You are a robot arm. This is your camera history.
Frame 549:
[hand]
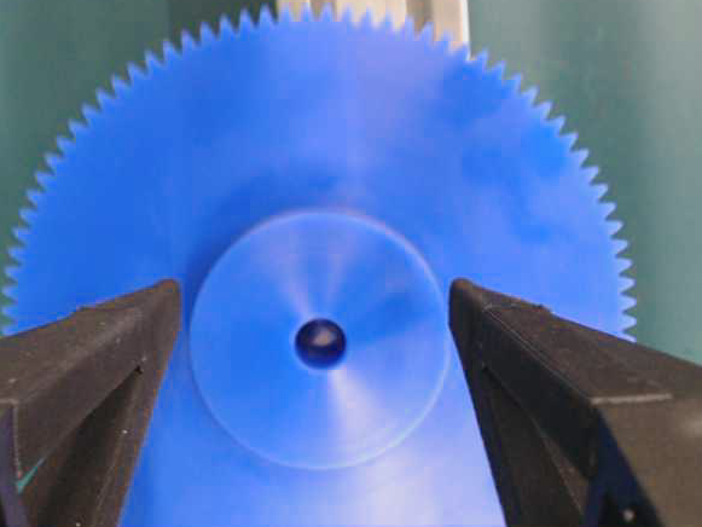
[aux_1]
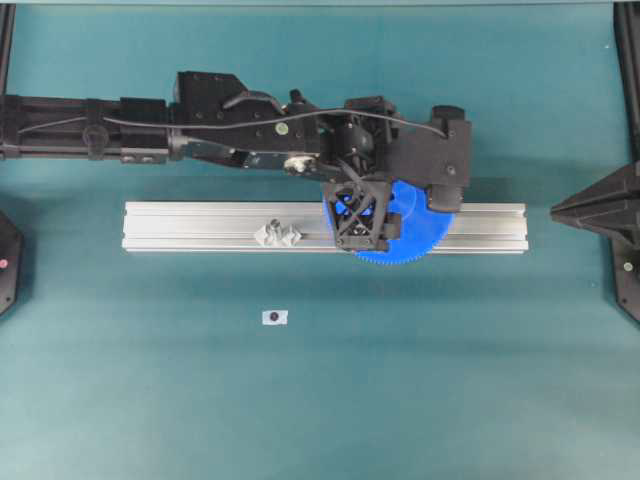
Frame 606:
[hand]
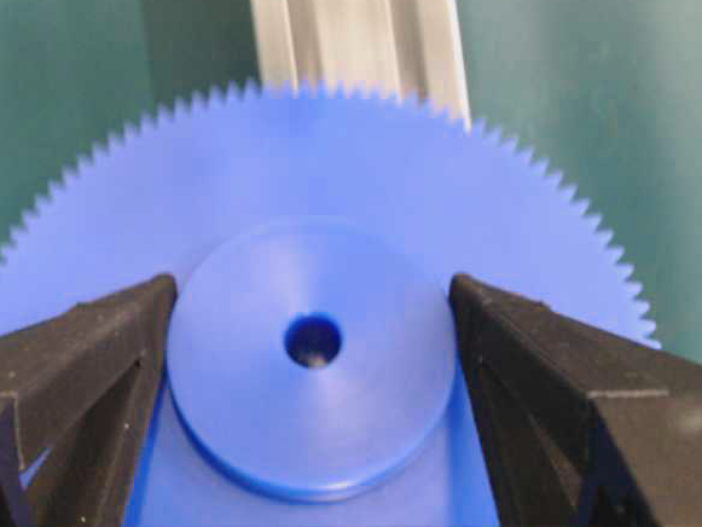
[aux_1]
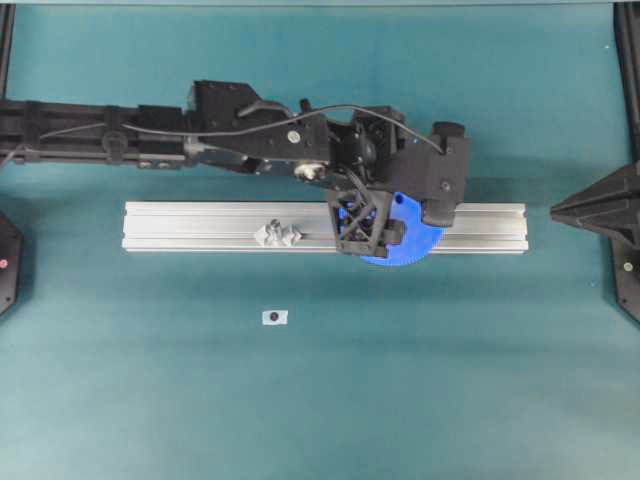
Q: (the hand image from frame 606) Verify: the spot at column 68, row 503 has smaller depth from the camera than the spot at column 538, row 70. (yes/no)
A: Yes.
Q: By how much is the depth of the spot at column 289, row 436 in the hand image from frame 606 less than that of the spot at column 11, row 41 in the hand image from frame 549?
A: 17.9cm.
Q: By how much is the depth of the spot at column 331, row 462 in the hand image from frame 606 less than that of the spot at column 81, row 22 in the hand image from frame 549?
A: 17.6cm.
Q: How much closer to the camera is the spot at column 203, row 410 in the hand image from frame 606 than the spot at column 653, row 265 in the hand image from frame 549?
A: 13.3cm.
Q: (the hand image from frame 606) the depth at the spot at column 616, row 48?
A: 24.0cm.
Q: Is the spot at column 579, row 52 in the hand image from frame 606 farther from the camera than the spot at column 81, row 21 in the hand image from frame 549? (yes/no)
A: No.
